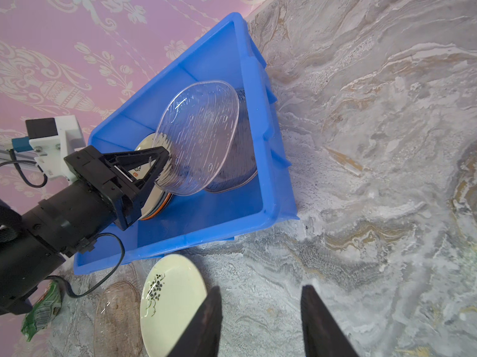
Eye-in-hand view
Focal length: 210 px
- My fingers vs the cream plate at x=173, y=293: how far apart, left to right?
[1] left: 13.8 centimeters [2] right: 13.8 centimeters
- 1
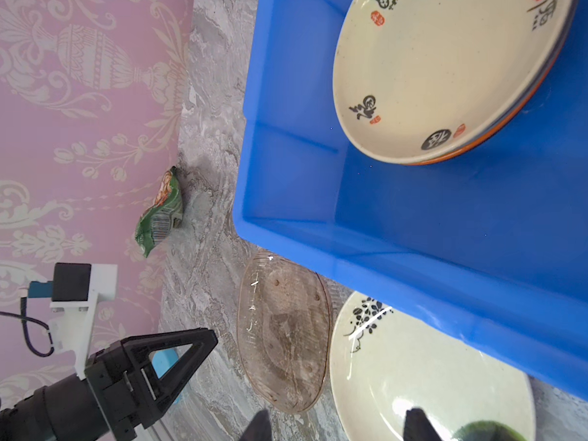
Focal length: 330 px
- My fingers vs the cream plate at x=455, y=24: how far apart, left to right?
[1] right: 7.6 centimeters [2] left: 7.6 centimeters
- 1
